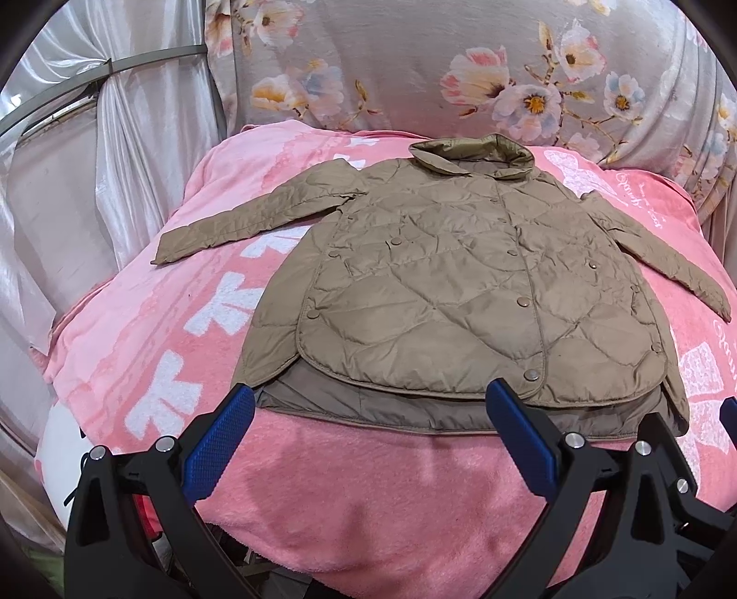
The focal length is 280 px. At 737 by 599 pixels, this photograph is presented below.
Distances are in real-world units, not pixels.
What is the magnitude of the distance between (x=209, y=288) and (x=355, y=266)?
0.217m

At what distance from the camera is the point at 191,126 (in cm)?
55.8

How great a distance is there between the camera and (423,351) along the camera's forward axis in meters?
0.219

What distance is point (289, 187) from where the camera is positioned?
1.624ft

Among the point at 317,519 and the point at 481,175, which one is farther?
the point at 481,175

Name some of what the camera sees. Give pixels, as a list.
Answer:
- shiny white satin curtain (138, 152)
- grey metal bar (152, 57)

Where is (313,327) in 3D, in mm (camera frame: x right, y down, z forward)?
(-52, 26, 265)

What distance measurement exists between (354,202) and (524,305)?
0.980 ft

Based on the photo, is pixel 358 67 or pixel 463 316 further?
pixel 358 67

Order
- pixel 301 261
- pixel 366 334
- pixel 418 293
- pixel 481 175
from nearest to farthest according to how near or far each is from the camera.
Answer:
pixel 366 334
pixel 418 293
pixel 301 261
pixel 481 175

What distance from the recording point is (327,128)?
29.81 inches

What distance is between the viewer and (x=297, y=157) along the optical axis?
2.036ft

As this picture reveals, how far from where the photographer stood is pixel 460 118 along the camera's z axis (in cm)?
62.3

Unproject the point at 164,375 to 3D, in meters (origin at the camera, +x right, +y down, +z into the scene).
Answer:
(-0.240, 0.090, 0.262)

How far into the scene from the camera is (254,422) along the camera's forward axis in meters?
0.223

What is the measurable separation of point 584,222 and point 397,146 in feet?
1.632

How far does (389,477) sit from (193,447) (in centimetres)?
16.5

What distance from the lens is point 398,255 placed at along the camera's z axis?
32.5 centimetres
